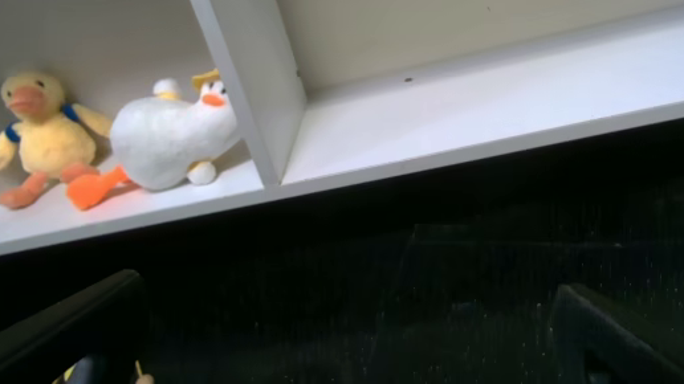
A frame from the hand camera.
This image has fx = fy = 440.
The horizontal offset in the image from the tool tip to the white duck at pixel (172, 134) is 145 mm to the left.
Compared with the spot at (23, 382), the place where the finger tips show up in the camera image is higher.
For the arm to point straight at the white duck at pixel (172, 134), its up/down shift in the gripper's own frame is 75 mm down.
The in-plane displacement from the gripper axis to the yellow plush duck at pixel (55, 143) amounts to 294 mm to the left and 118 mm down.
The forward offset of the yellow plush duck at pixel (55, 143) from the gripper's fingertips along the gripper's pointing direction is 289 mm.
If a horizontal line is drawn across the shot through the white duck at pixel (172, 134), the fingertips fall below it.
